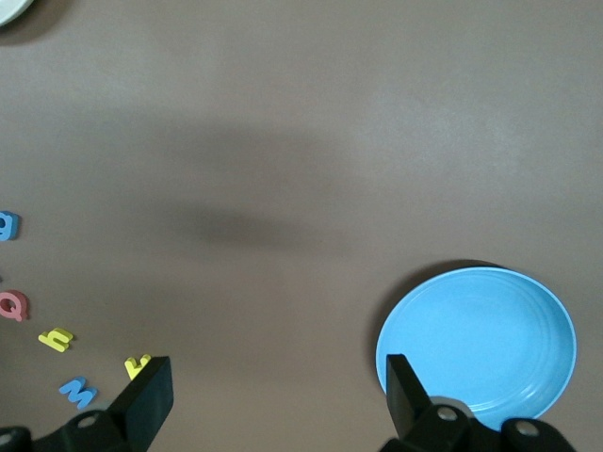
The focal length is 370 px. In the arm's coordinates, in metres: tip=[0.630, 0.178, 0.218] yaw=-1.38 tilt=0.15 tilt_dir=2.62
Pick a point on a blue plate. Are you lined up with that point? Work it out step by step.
Blue plate: at (484, 334)
Where the gripper would land: (311, 236)
Gap right in the picture ≈ 0.183 m
Gap up in the picture ≈ -0.105 m
Picture right, in the arm's axes = (cos(yaw), sin(yaw)) = (cos(-1.38), sin(-1.38)) = (0.190, -0.982)
Picture up, in the arm's axes = (-sin(yaw), cos(yaw)) = (0.982, 0.190)
Move = gap right * picture right + gap up * picture up = 0.183 * (0.190, -0.982) + (-0.105) * (0.982, 0.190) = (-0.068, -0.200) m
New position = tip + move = (0.630, 0.178) + (-0.068, -0.200) = (0.562, -0.022) m
Distance to move = sqrt((-0.068)^2 + (-0.200)^2) = 0.211 m
Lined up (within 0.02 m)? 0.211 >= 0.02, so no
